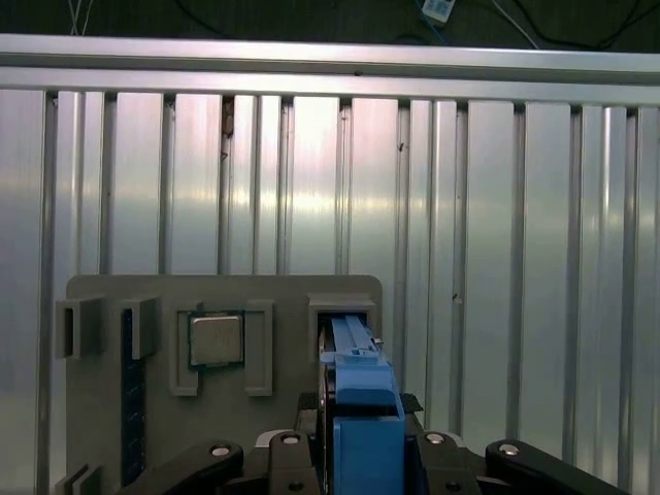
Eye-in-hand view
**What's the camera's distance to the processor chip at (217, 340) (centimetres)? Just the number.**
25.8

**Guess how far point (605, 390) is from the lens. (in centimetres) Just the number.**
27.7

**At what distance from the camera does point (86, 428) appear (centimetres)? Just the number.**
26.6

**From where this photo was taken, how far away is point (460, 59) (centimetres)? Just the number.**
27.6

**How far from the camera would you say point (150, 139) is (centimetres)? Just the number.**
27.5

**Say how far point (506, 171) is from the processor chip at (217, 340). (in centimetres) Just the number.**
22.3

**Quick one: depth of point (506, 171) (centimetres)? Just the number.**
27.8

